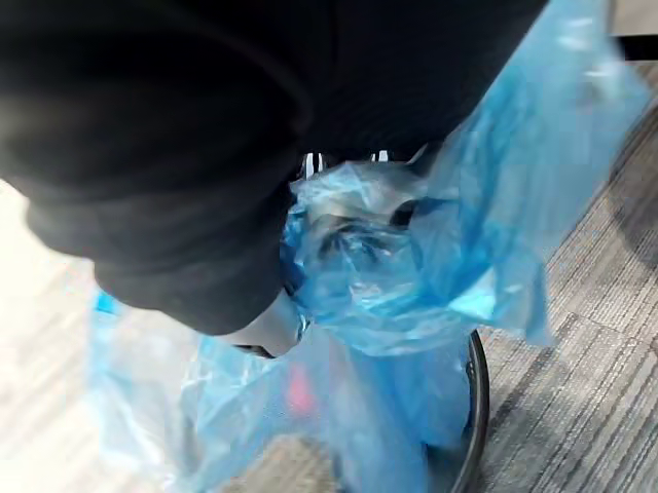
(1) The spot at pixel <133, 237> — depth (meters)? No need to be exact.
Solution: 0.06
(2) The spot at pixel <147, 17> vs the spot at pixel <650, 256>, which is nearer the lens?
Solution: spot at pixel <147, 17>
(3) Next: the spot at pixel <57, 74> or the spot at pixel <647, 172>, which is closer to the camera?
Solution: spot at pixel <57, 74>
(4) Guess how far the spot at pixel <152, 124> is from the lens. Measure in meters. No need to be exact.
Solution: 0.04
(5) From where this photo was taken, how far away is the spot at pixel <197, 218> (meters)? No need to be exact.
Solution: 0.06
